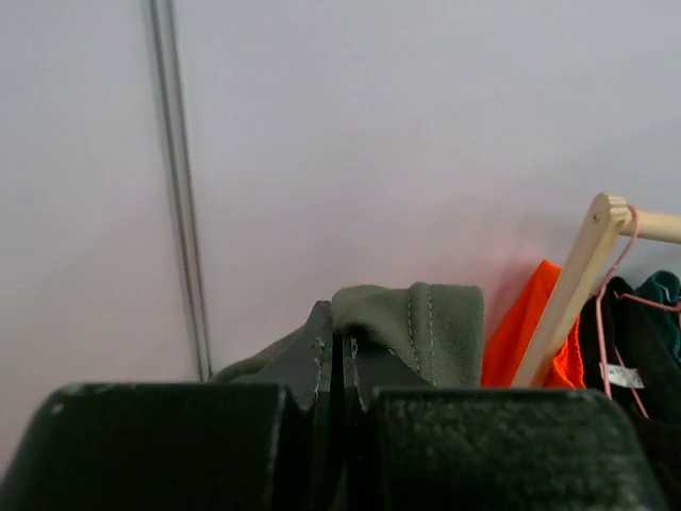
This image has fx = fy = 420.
the spot at (312, 274) distance from viewpoint = 753 millimeters
camera-to-olive waistband at (426, 332) distance = 110 millimeters
the spot at (465, 198) depth from viewpoint = 643 millimeters
camera depth of the spot at (33, 34) = 384 millimeters
